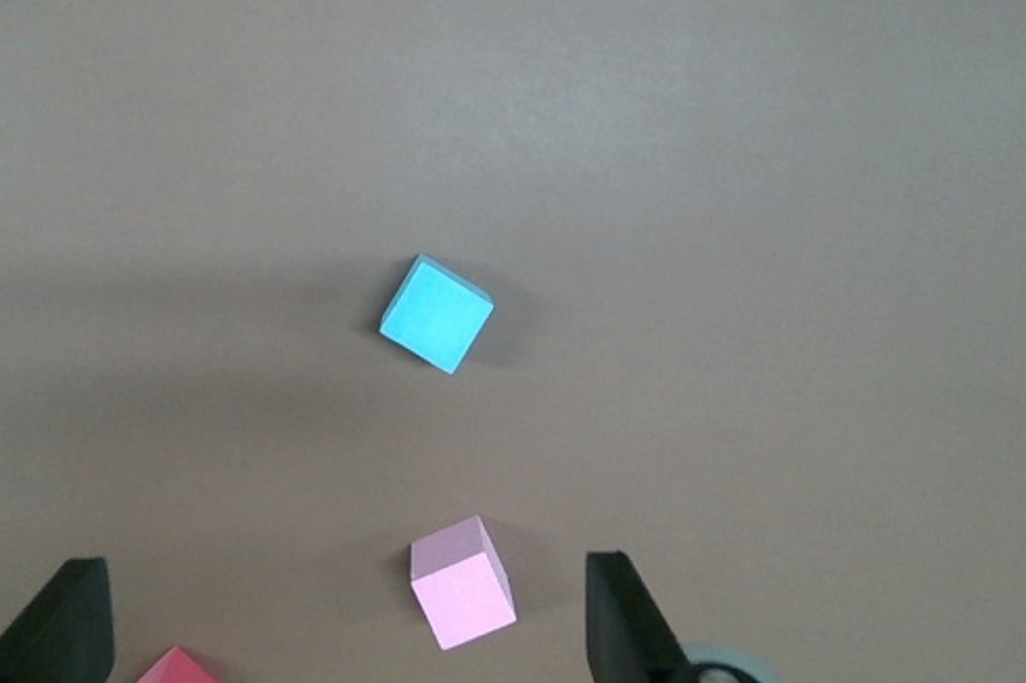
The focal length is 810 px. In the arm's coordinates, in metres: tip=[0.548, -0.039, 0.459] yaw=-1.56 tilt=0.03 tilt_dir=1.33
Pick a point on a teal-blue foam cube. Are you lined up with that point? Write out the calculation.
Teal-blue foam cube: pixel (433, 318)
Going straight down, the gripper lands at: (400, 292)
Error right in the picture ≈ 0.023 m
Error up in the picture ≈ -0.018 m
Picture right, in the arm's axes = (cos(yaw), sin(yaw)) = (cos(-1.56), sin(-1.56)) = (0.011, -1.000)
Picture up, in the arm's axes = (-sin(yaw), cos(yaw)) = (1.000, 0.011)
Move = error right * picture right + error up * picture up = 0.023 * (0.011, -1.000) + (-0.018) * (1.000, 0.011) = (-0.018, -0.023) m
Target = tip + move = (0.548, -0.039) + (-0.018, -0.023) = (0.530, -0.062) m
Length of the move = sqrt((-0.018)^2 + (-0.023)^2) = 0.029 m
Lined up (within 0.02 m)? 0.029 >= 0.02, so no
